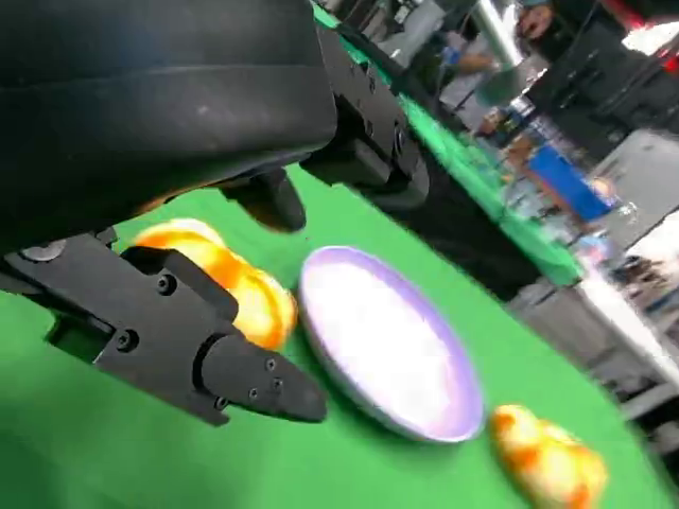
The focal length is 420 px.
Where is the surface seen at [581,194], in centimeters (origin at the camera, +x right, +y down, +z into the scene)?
(59.2, -15.5, 103.8)

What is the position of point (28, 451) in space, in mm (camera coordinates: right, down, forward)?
(-120, 74, 156)

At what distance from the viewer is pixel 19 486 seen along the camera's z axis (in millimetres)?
148

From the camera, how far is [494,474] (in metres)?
0.338

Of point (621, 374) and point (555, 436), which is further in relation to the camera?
point (621, 374)

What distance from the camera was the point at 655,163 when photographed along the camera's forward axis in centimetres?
135.2

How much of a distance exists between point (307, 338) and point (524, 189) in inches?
37.52

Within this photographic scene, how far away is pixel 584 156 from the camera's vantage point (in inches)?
80.20

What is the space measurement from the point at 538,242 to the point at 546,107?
1.443 m

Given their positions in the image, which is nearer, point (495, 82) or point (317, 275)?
point (317, 275)

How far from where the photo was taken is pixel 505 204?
3.498ft

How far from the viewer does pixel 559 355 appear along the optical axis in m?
0.707

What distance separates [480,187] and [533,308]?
34.2cm

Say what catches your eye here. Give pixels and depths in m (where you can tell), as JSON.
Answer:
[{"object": "plate", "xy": [388, 355], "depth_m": 0.356}, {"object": "person", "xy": [536, 21]}]

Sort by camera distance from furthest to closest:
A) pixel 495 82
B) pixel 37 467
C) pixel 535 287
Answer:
pixel 495 82 → pixel 535 287 → pixel 37 467

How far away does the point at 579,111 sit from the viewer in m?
2.044

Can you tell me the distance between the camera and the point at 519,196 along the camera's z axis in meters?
1.078

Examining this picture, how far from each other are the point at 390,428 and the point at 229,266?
156mm
